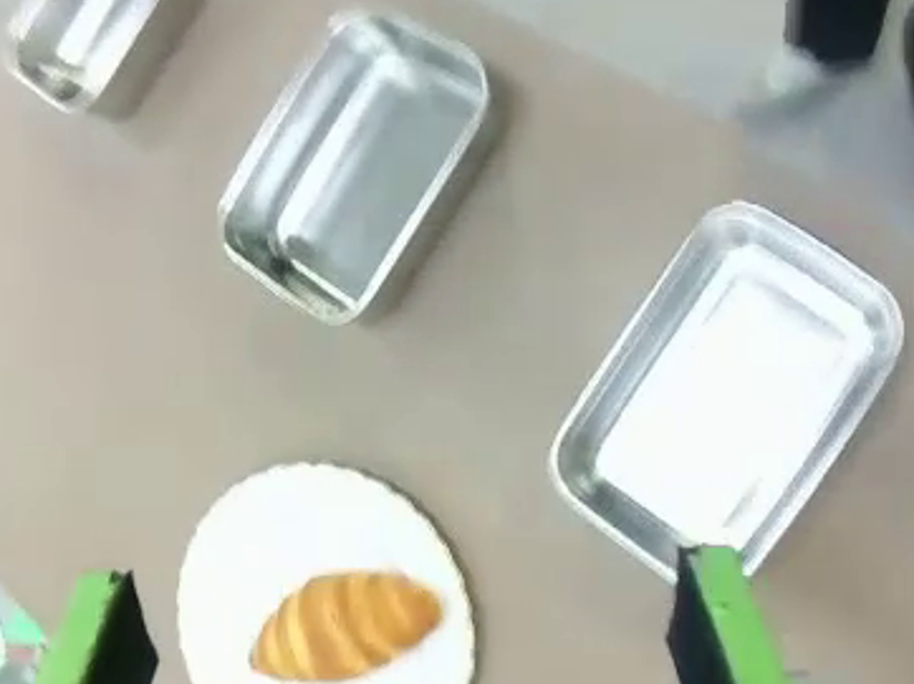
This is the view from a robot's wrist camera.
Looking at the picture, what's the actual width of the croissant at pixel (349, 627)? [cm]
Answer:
Measured across, the croissant at pixel (349, 627) comes to 6.4 cm.
